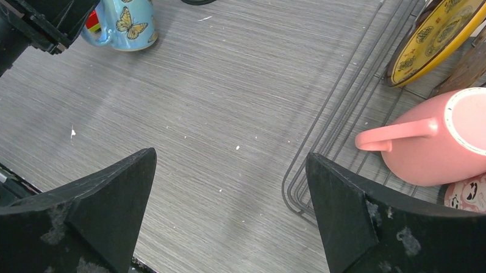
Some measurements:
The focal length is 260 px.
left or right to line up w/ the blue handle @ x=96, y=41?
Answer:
Left.
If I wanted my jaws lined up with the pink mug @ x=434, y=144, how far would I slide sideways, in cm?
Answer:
Right: 17.1 centimetres.
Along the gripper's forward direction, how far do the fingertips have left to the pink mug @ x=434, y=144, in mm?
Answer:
46 millimetres.
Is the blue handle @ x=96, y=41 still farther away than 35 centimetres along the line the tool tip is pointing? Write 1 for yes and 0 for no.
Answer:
0
